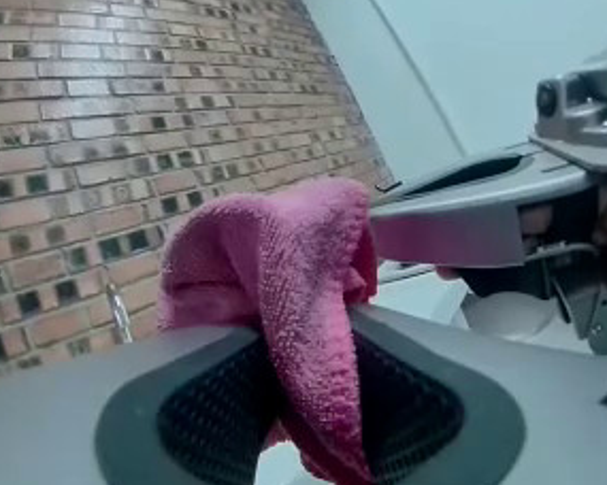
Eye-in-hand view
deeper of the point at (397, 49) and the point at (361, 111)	The point at (361, 111)
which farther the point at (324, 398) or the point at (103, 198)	The point at (103, 198)
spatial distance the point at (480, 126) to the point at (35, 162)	1.60 meters
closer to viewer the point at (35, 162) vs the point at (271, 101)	The point at (35, 162)
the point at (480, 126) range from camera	1.27 meters
